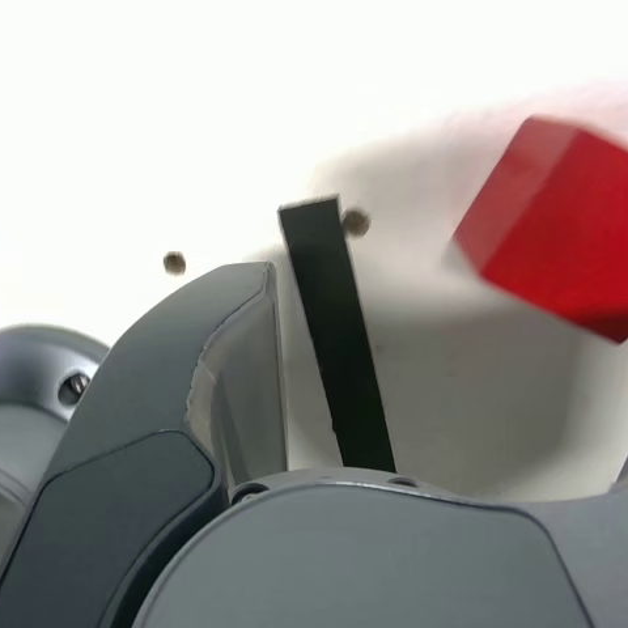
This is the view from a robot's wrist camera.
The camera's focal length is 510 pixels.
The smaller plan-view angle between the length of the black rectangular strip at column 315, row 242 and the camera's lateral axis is 77 deg.
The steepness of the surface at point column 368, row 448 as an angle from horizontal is 0 deg.
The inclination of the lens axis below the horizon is 66 deg.
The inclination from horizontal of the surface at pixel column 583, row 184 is 8 deg.
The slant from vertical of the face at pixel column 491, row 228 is 1 deg.
